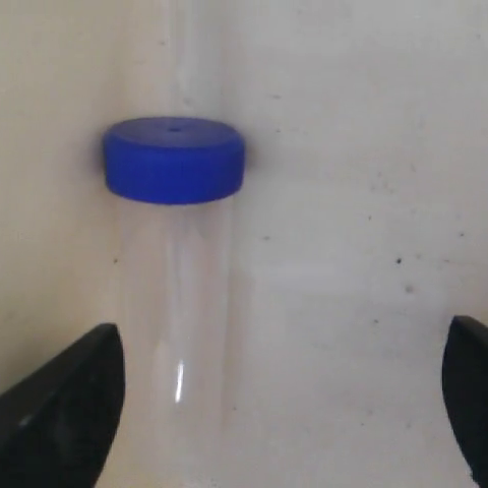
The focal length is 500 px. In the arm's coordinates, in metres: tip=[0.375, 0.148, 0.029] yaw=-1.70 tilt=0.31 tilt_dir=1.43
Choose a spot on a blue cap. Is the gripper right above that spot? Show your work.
Blue cap: at (173, 161)
Where the gripper would land: (308, 305)
Offset right in the picture: about -0.026 m
Offset up in the picture: about 0.045 m
Picture right, in the arm's axes = (cos(yaw), sin(yaw)) = (cos(-1.70), sin(-1.70)) = (-0.129, -0.992)
Picture up, in the arm's axes = (-sin(yaw), cos(yaw)) = (0.992, -0.129)
Move = offset right * picture right + offset up * picture up = -0.026 * (-0.129, -0.992) + 0.045 * (0.992, -0.129) = (0.048, 0.020) m
Target = tip + move = (0.375, 0.148) + (0.048, 0.020) = (0.423, 0.168) m
Length of the move = sqrt(0.048^2 + 0.020^2) = 0.052 m
Lined up (within 0.02 m)? 0.052 >= 0.02, so no
